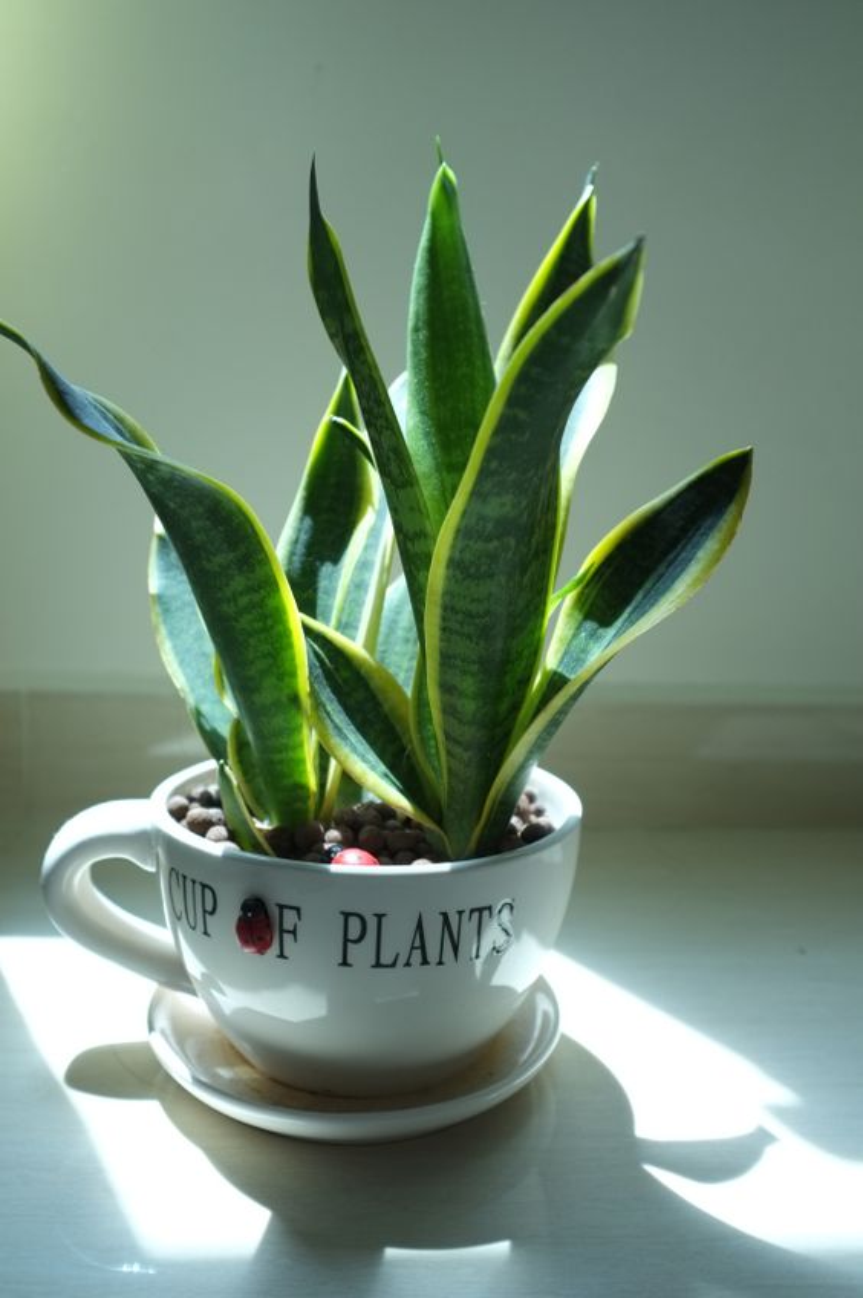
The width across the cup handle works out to 3.8 cm.
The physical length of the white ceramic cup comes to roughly 14.9 cm.
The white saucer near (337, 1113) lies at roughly 60.8 cm from the camera.
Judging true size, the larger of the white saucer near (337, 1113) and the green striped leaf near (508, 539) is the green striped leaf.
